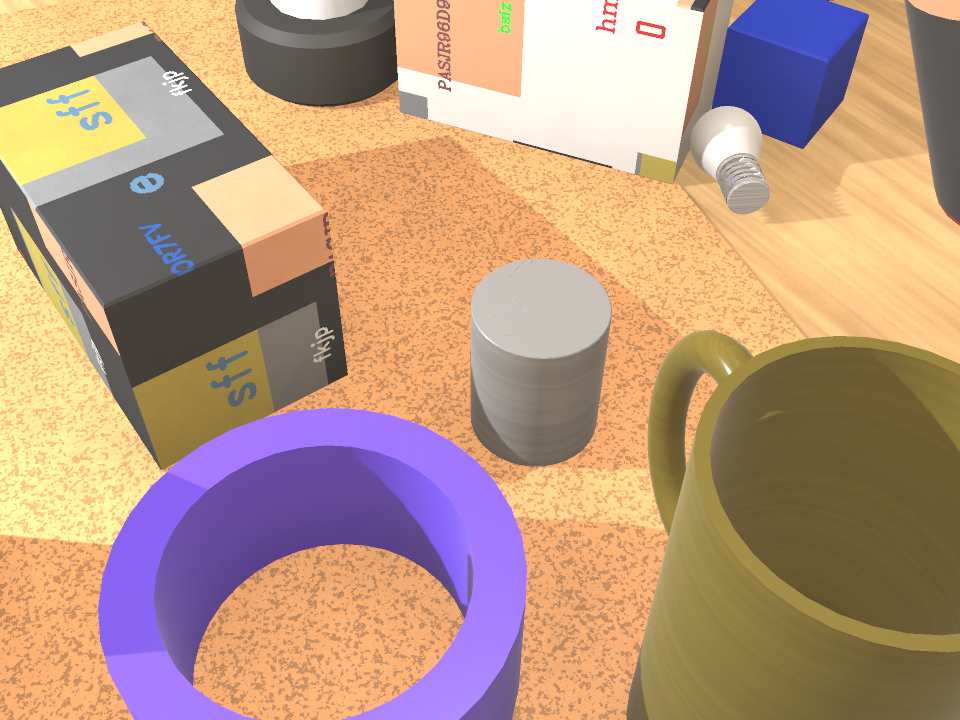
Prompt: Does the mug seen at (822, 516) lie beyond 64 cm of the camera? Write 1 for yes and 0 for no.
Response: 0

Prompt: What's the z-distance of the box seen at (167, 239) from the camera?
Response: 30.0 cm

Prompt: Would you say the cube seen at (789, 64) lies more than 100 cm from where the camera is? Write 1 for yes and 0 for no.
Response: 0

